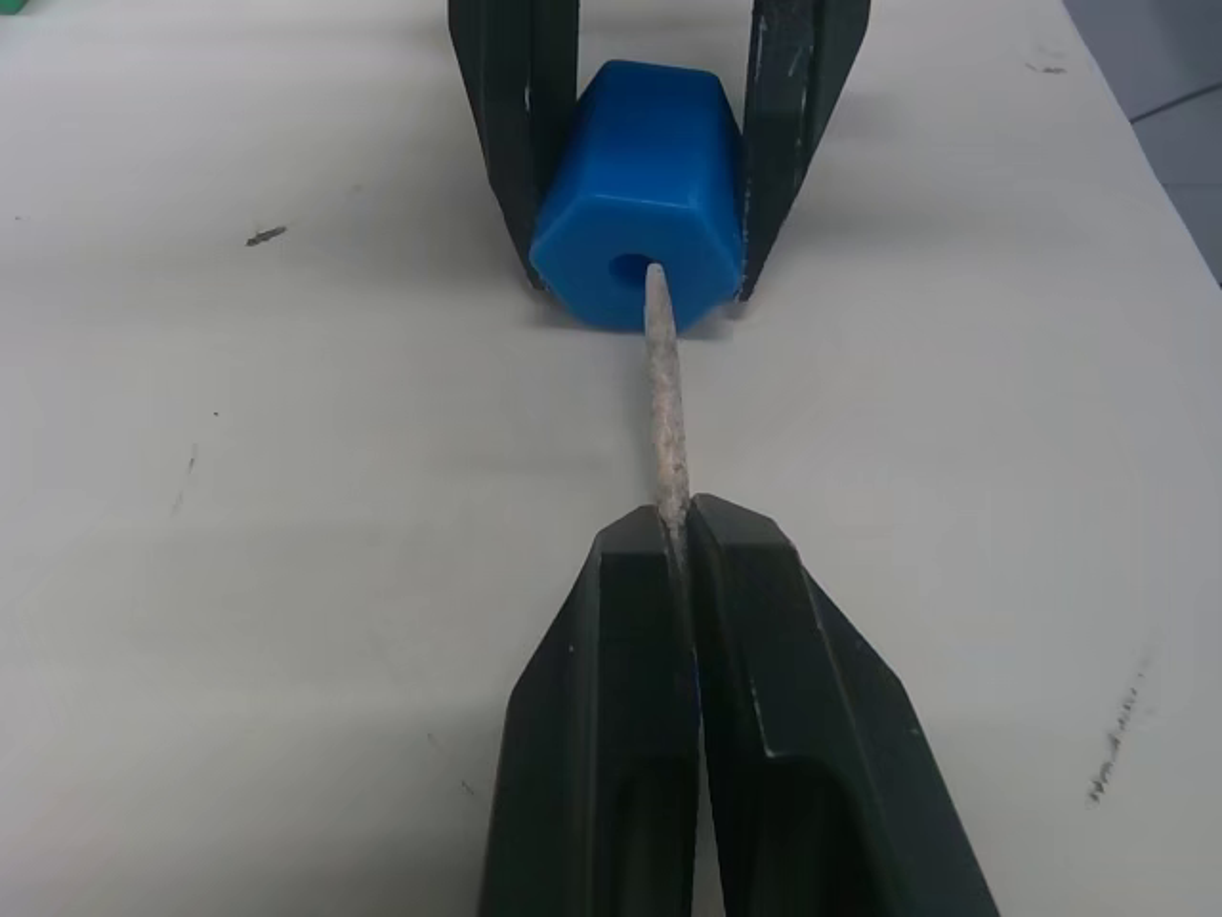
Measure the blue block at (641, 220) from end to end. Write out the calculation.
Physical size ≈ 3.9 cm
Edges: (628, 329), (660, 67)
Size in pixels = √((660 - 628)² + (329 - 67)²) = 264 px
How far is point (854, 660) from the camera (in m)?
0.068
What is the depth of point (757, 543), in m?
0.077
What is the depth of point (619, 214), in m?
0.101
